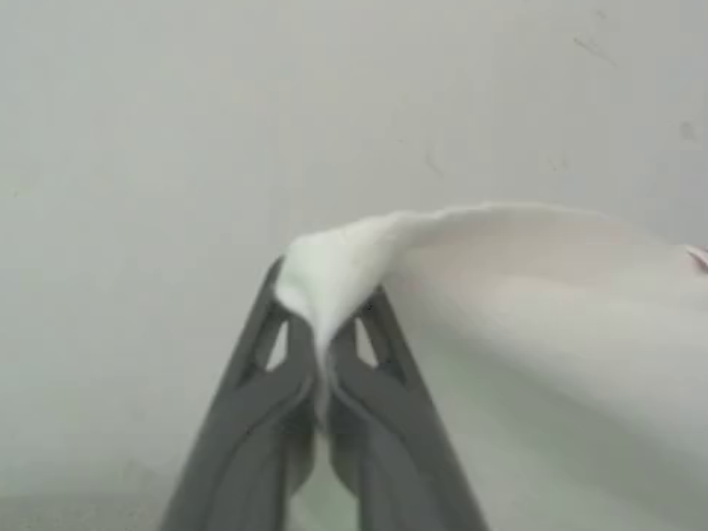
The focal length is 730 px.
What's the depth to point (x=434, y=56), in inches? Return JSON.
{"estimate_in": 20.9}

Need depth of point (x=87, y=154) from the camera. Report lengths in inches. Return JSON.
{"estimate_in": 22.4}

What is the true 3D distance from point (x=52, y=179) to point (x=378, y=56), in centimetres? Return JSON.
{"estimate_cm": 28.0}

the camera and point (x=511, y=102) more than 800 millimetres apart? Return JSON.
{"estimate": false}

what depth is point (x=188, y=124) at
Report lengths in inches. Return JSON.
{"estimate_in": 21.9}

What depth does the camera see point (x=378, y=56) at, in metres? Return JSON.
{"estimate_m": 0.532}

